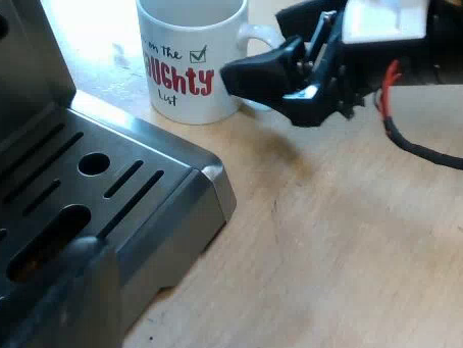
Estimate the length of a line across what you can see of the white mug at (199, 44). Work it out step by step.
Physical size ≈ 10.2 cm
Opposite edges: (143, 53), (280, 32)
Apparent size = √((280 − 143)² + (53 − 32)²) = 139 px
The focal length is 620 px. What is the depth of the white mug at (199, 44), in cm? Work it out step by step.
Depth = focal length × physical size / apparent size = 620 × 10.2 / 139 = 45.5 cm
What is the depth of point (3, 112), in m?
0.38
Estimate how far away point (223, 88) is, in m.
0.47
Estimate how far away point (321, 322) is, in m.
0.38
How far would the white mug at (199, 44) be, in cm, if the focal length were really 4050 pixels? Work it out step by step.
Depth = focal length × physical size / apparent size = 4050 × 10.2 / 139 = 297.2 cm
